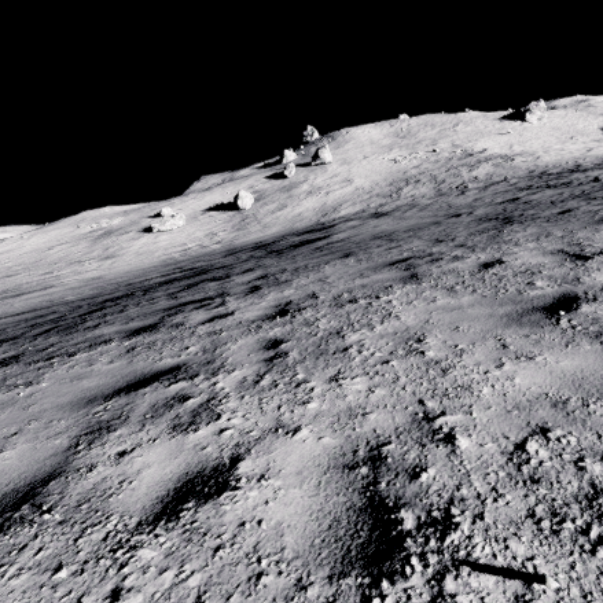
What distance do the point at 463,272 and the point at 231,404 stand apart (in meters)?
4.48

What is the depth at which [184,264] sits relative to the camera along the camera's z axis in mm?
23601

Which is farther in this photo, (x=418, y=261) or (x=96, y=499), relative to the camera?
(x=418, y=261)

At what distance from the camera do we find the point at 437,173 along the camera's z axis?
150 feet

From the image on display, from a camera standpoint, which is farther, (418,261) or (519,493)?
(418,261)

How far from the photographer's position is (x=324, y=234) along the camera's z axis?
23225mm

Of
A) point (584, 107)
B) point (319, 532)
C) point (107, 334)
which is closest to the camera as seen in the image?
point (319, 532)

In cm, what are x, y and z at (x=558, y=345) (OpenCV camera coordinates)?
(200, 36, 374)

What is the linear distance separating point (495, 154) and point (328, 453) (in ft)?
183

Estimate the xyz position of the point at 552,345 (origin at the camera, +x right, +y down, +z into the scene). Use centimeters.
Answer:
(196, 36, 375)

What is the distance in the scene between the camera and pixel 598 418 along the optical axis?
8.97 feet

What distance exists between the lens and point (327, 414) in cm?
312

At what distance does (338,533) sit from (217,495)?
73 centimetres

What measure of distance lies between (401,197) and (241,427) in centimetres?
3879

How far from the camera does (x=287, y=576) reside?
6.08 feet

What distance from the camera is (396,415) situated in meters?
3.00

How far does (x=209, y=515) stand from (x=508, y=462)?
160cm

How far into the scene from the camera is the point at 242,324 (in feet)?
18.9

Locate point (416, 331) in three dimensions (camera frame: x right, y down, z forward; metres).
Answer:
(1.08, 0.30, 4.39)

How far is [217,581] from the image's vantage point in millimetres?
1850

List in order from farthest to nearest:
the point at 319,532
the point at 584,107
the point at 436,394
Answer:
1. the point at 584,107
2. the point at 436,394
3. the point at 319,532

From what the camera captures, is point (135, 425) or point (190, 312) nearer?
point (135, 425)

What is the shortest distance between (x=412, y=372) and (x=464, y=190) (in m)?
33.7
